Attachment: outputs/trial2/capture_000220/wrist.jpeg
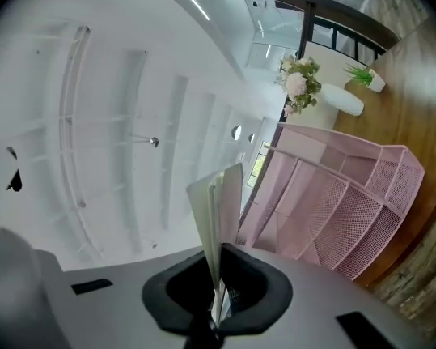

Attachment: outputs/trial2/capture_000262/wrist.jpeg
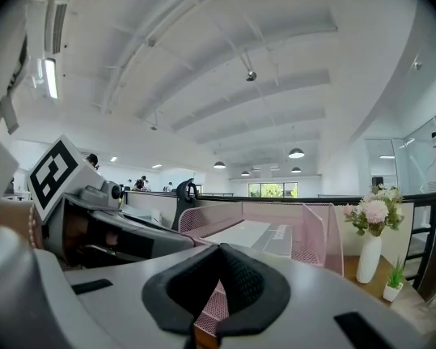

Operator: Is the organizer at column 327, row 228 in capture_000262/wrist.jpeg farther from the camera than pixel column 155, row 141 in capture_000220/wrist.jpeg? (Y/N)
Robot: N
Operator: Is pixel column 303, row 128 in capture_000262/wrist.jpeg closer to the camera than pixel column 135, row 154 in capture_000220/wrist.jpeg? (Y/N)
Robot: N
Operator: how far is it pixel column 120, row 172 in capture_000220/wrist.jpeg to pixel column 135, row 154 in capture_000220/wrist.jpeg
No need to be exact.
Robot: 0.5 meters
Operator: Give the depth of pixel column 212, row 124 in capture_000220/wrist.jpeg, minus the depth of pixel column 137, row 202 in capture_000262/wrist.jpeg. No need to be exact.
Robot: 2.8 meters
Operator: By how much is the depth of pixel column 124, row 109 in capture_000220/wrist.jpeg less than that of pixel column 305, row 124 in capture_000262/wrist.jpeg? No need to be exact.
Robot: 1.6 meters
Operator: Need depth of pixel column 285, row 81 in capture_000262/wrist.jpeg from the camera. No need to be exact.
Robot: 2.3 meters
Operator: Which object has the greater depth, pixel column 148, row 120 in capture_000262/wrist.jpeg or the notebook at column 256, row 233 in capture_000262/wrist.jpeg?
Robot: pixel column 148, row 120 in capture_000262/wrist.jpeg
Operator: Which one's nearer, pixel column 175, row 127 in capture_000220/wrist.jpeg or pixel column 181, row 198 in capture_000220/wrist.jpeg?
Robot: pixel column 175, row 127 in capture_000220/wrist.jpeg
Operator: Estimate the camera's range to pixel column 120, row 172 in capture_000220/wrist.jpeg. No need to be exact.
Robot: 2.3 meters
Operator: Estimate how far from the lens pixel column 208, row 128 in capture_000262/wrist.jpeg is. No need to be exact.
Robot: 4.6 meters
